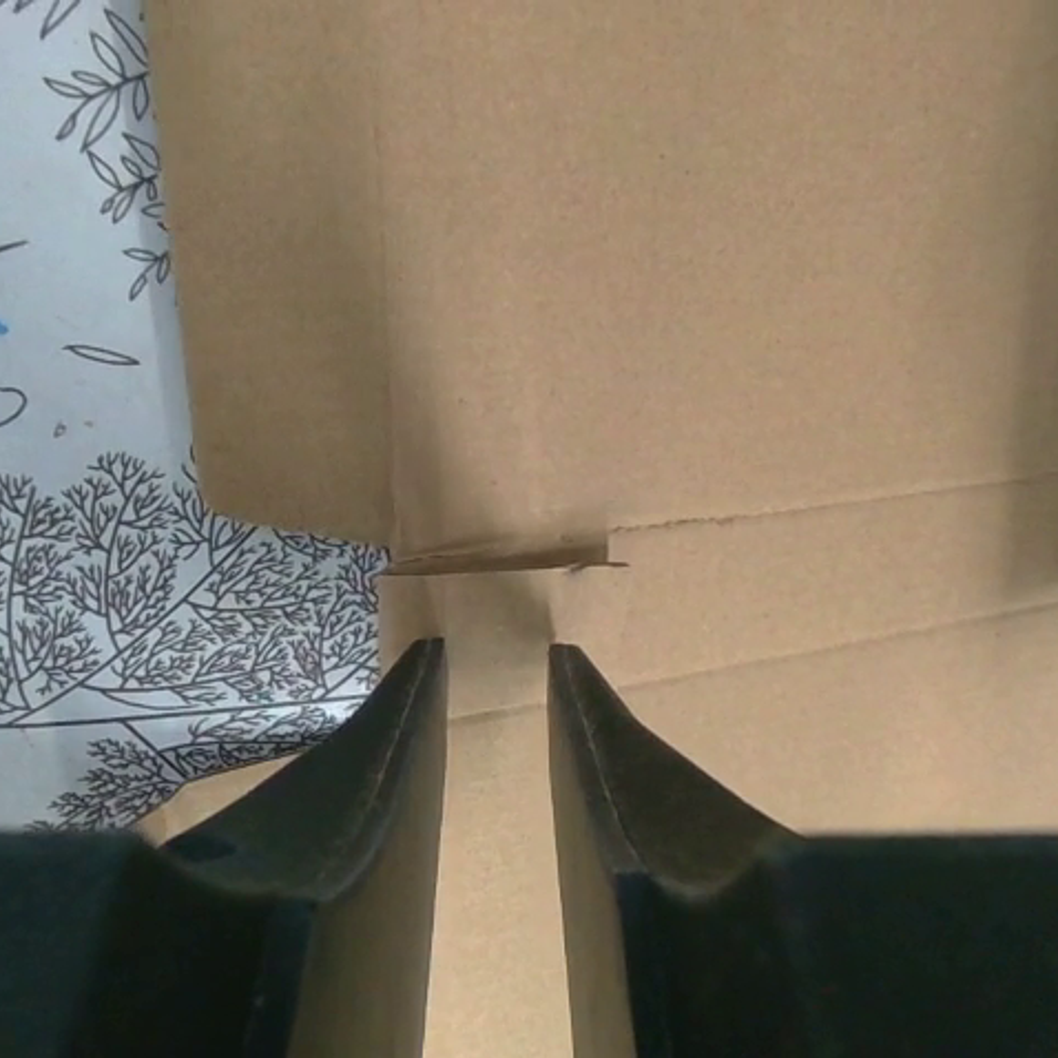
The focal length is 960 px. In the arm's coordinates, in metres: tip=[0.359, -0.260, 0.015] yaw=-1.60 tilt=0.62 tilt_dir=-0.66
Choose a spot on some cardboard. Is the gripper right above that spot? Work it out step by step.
Cardboard: pixel (716, 308)
Where the gripper would land: (485, 640)
Offset right in the image ≈ 0.040 m
Offset up in the image ≈ 0.051 m
Image right, in the arm's axes = (cos(yaw), sin(yaw)) = (cos(-1.60), sin(-1.60)) = (-0.029, -1.000)
Image up, in the arm's axes = (-sin(yaw), cos(yaw)) = (1.000, -0.029)
Move = offset right × image right + offset up × image up = 0.040 × (-0.029, -1.000) + 0.051 × (1.000, -0.029) = (0.050, -0.041) m
Goal = tip + move = (0.359, -0.260) + (0.050, -0.041) = (0.409, -0.301) m
Distance to move = √(0.050² + (-0.041)²) = 0.065 m
Lined up (within 0.02 m)? 0.065 ≥ 0.02, so no
